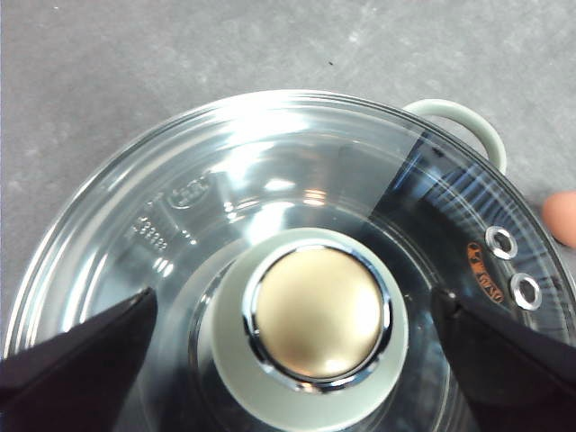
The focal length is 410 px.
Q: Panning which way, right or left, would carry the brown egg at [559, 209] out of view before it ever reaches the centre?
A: left
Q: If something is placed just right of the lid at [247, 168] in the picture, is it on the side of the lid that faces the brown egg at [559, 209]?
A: yes
